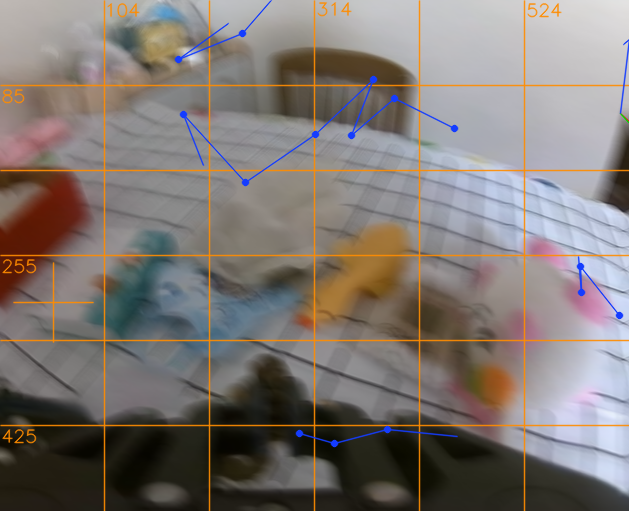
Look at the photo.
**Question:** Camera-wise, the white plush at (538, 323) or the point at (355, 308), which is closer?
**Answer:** the white plush at (538, 323)

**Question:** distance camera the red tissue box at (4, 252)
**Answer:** 26.7 centimetres

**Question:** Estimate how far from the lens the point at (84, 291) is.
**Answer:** 25.1 centimetres

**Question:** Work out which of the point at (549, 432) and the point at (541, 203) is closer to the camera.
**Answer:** the point at (549, 432)

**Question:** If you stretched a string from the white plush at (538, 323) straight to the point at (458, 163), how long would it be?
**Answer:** 35.4 centimetres

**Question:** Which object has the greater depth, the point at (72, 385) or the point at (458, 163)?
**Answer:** the point at (458, 163)

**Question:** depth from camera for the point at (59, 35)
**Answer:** 66.5 centimetres

